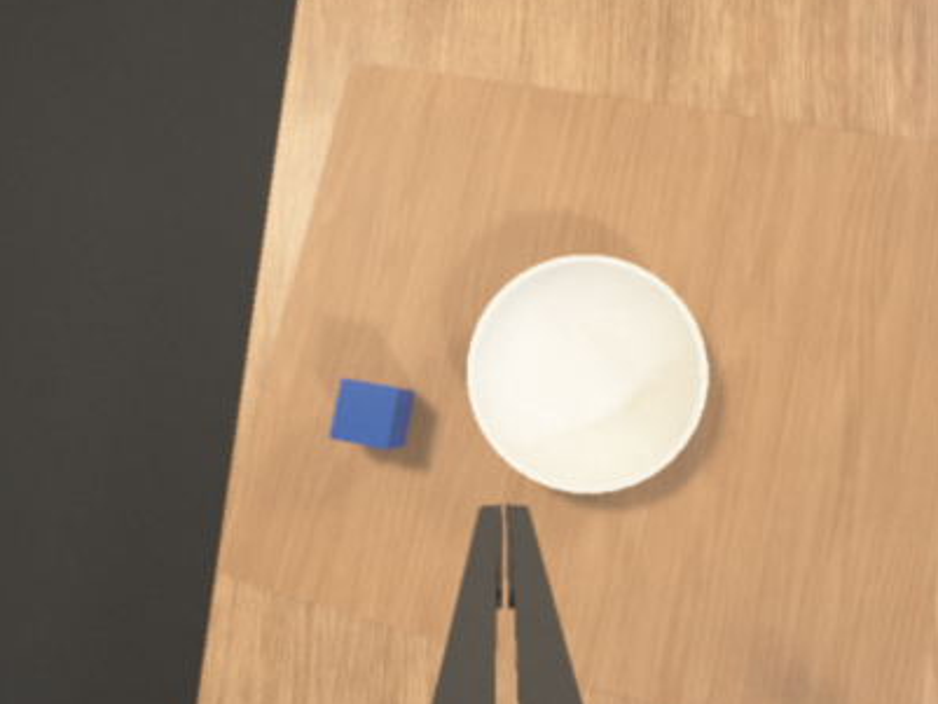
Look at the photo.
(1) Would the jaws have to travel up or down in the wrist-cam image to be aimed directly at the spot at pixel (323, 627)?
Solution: down
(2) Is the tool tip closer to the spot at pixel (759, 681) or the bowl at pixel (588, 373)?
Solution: bowl
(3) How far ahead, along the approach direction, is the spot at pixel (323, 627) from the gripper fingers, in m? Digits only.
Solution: 0.175
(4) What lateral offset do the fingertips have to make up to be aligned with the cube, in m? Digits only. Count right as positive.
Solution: -0.067
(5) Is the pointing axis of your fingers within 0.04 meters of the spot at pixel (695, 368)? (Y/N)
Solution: N
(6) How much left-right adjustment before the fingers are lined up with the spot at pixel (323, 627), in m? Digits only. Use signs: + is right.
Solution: -0.100
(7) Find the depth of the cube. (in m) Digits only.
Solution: 0.312
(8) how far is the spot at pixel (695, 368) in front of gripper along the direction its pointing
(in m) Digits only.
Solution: 0.171
